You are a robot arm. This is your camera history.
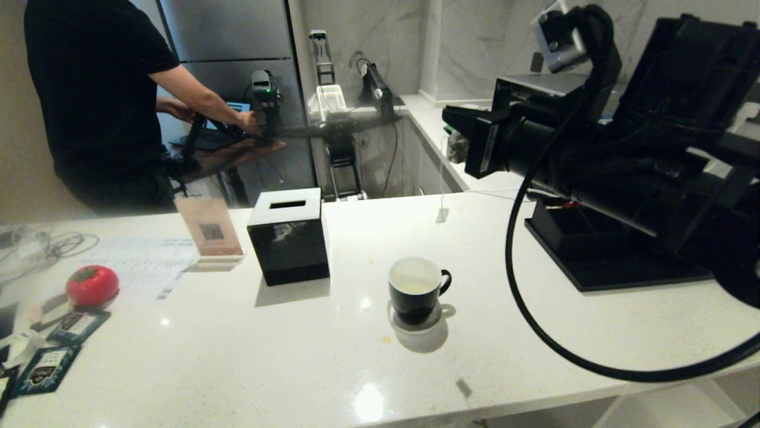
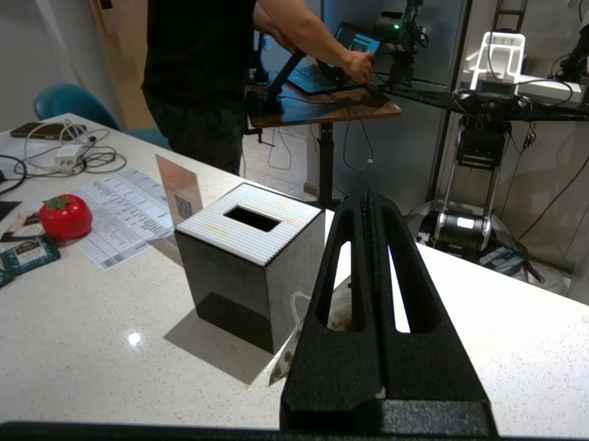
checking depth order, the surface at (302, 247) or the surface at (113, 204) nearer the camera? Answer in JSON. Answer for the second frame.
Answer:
{"answer": "surface at (302, 247)"}
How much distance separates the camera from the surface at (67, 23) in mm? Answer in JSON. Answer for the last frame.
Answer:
{"answer_mm": 2188}
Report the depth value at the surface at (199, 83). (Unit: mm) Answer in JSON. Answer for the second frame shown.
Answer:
{"answer_mm": 1160}
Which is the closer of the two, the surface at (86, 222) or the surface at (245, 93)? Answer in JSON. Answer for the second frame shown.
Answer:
{"answer": "surface at (86, 222)"}
